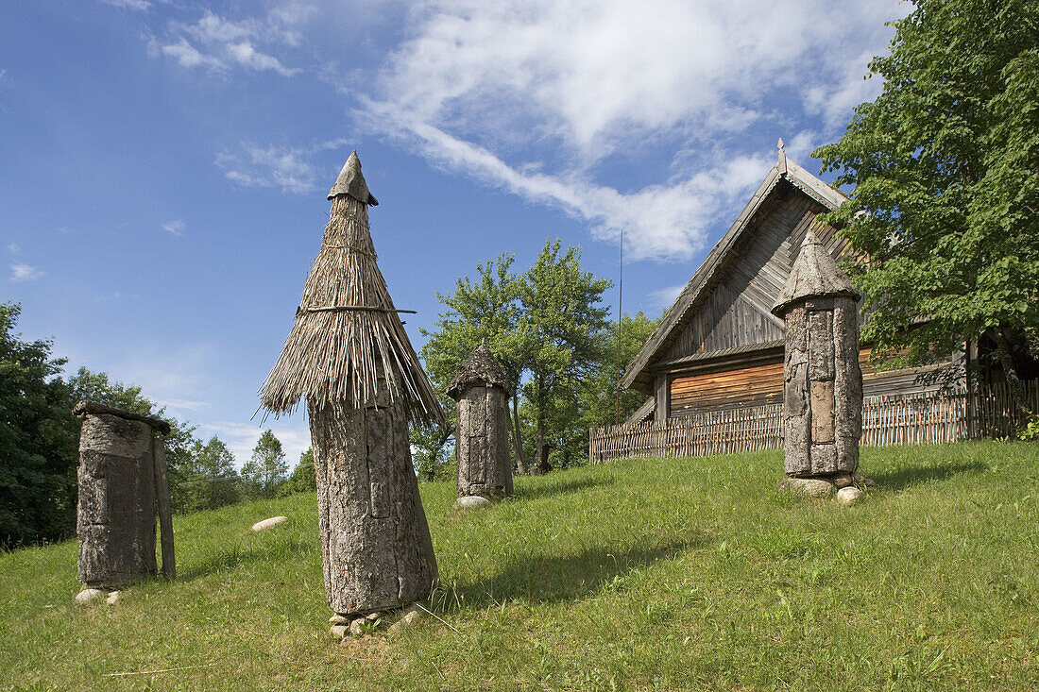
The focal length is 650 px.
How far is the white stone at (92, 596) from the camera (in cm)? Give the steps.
Edge pixels: (74, 597), (106, 594)
Real size ≈ 38.4 cm
Size in pixels = sqrt((106 - 74)^2 + (597 - 594)^2) = 32 px
Depth = focal length * real size / size in pixels = 650 * 38.4 / 32 = 780.0 cm
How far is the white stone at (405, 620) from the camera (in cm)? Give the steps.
Edge pixels: (389, 631), (421, 609)
Real size ≈ 32.4 cm
Size in pixels = sqrt((421 - 389)^2 + (631 - 609)^2) = 39 px
Depth = focal length * real size / size in pixels = 650 * 32.4 / 39 = 540.0 cm
